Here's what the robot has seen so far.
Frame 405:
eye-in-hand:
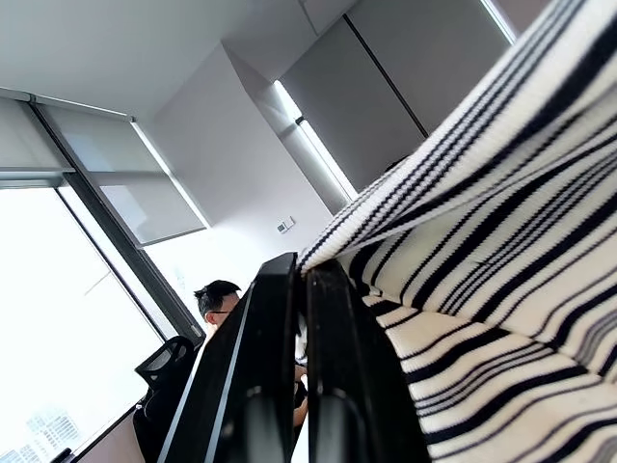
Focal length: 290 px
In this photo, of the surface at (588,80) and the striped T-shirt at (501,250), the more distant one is the striped T-shirt at (501,250).
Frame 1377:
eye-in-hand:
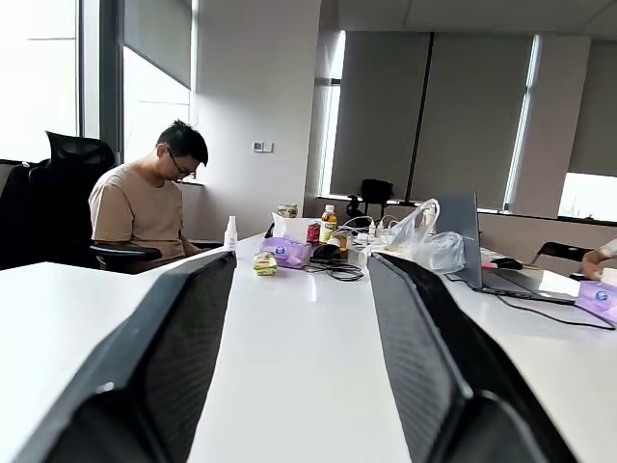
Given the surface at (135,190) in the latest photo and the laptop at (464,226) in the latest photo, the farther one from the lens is the surface at (135,190) in the latest photo.
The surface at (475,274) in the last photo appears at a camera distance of 75.3 cm.
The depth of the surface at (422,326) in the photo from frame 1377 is 6.2 cm.
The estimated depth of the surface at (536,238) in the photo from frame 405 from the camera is 10.0 cm.
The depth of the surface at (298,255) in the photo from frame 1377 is 78.9 cm.
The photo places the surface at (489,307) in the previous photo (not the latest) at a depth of 11.1 cm.
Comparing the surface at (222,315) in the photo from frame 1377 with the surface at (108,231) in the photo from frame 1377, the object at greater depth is the surface at (108,231) in the photo from frame 1377.
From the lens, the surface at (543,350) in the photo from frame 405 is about 10.7 cm away.
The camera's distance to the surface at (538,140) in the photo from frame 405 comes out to 8.3 cm.
